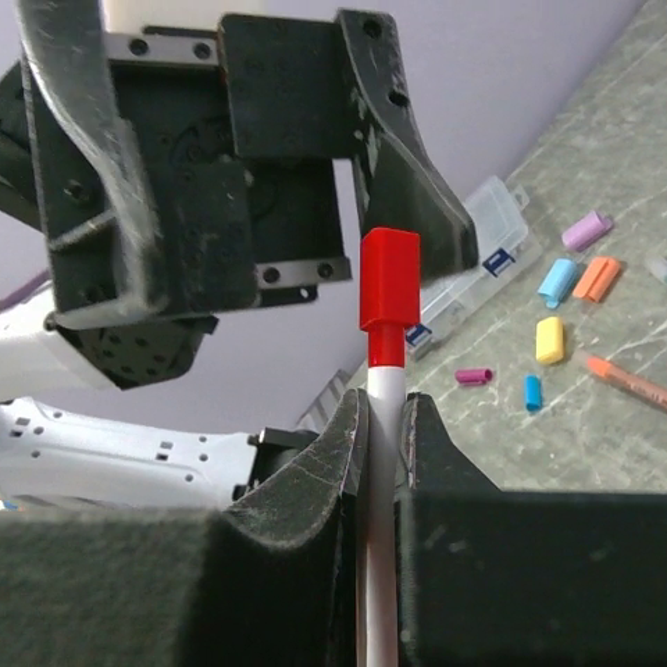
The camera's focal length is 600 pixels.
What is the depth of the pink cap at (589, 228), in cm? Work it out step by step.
True span ≈ 4.5 cm
Endpoints: (565, 247), (605, 217)
Span in the image = √((605 - 565)² + (247 - 217)²) = 50 px
Depth = focal length × true span / span in the image = 600 × 4.5 / 50 = 54.0 cm
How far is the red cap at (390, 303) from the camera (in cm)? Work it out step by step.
True span ≈ 3.3 cm
Endpoints: (390, 229), (390, 364)
Span in the image = 364 - 229 = 135 px
Depth = focal length × true span / span in the image = 600 × 3.3 / 135 = 14.7 cm
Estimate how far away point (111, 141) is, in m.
0.149
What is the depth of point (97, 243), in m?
0.173
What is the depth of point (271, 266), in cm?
21.3
